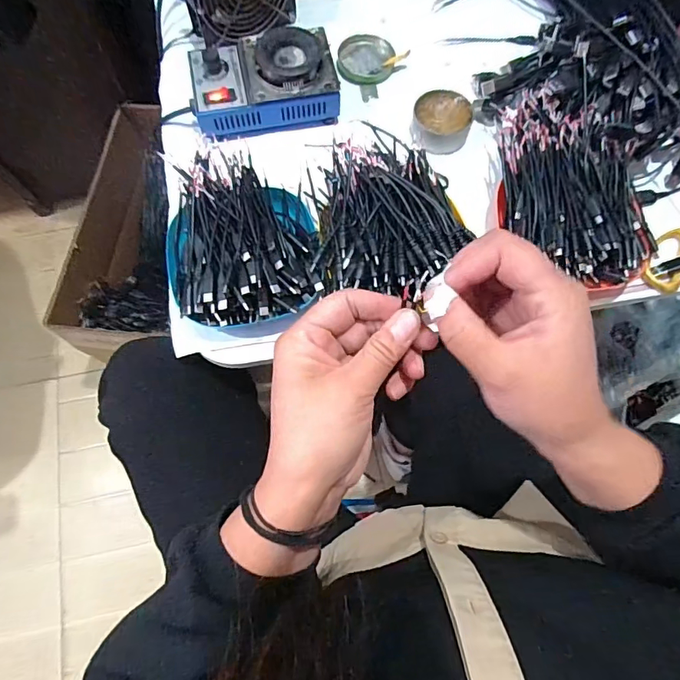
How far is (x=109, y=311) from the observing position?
2.707 ft

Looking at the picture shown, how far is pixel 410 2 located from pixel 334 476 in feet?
1.955

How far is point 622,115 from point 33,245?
1087mm

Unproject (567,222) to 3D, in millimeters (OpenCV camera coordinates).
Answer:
(197, -102, 413)

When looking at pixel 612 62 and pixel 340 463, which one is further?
pixel 612 62

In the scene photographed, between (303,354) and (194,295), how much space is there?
18.1cm

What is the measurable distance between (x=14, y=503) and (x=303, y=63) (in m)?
0.887

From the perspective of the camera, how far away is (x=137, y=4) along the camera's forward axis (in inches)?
27.95

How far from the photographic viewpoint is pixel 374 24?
56.7 centimetres

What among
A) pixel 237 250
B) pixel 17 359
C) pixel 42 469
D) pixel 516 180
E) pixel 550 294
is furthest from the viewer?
pixel 17 359

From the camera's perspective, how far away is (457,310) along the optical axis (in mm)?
242

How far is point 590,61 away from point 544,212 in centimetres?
17.4

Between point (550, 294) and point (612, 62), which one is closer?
point (550, 294)

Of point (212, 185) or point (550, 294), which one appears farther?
point (212, 185)

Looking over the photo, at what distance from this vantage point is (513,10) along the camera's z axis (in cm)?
58.1

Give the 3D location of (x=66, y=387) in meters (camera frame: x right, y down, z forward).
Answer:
(-0.542, 0.093, 0.943)

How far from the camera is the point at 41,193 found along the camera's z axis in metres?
1.016

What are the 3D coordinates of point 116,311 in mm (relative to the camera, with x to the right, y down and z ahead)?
(-390, -50, 830)

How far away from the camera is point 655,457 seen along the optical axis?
26.7 centimetres

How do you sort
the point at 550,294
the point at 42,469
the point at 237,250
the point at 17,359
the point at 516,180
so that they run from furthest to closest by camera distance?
the point at 17,359, the point at 42,469, the point at 516,180, the point at 237,250, the point at 550,294

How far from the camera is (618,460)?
0.844ft

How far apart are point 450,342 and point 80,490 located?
0.914 meters

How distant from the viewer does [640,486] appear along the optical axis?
25.9 centimetres
